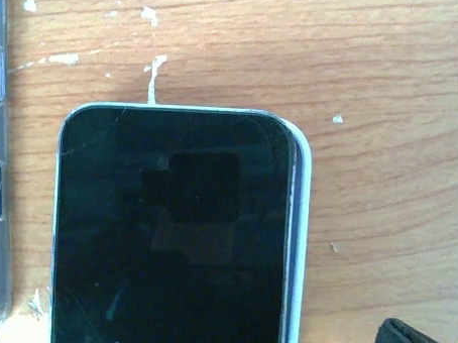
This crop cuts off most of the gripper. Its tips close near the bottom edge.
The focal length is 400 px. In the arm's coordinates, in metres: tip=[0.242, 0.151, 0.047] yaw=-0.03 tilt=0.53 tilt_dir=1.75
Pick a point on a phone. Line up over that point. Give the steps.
Phone: at (183, 202)
Spot straight below the gripper: (193, 310)
Error right in the picture ≈ -0.003 m
Error up in the picture ≈ 0.031 m
Picture right, in the arm's axes = (cos(yaw), sin(yaw)) = (cos(-0.03), sin(-0.03)) = (1.000, -0.030)
Picture up, in the arm's axes = (-sin(yaw), cos(yaw)) = (0.030, 1.000)
Move = error right × picture right + error up × picture up = -0.003 × (1.000, -0.030) + 0.031 × (0.030, 1.000) = (-0.002, 0.031) m
Target = tip + move = (0.242, 0.151) + (-0.002, 0.031) = (0.240, 0.182) m
Length of the move = √((-0.002)² + 0.031²) = 0.031 m
Lined up to begin with (within 0.02 m)? 0.031 ≥ 0.02, so no
